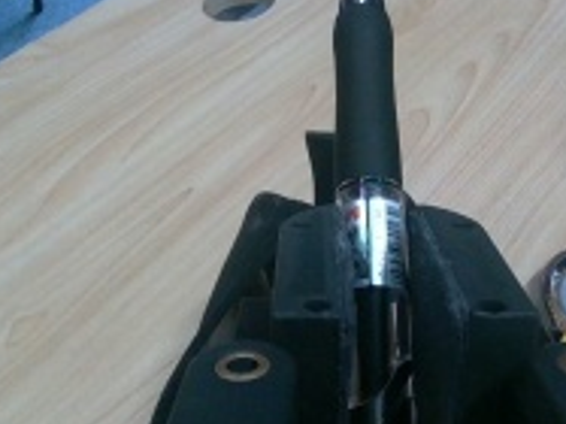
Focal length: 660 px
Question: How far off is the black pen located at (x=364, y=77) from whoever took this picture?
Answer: 13.6 centimeters

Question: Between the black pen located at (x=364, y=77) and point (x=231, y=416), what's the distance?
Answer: 8.9 centimeters

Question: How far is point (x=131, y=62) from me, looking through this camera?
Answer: 42.0 centimeters

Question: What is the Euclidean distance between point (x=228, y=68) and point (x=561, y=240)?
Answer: 21.9 centimeters

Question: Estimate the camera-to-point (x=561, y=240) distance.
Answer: 28.6 centimeters

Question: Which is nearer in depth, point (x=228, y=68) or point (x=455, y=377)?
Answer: point (x=455, y=377)

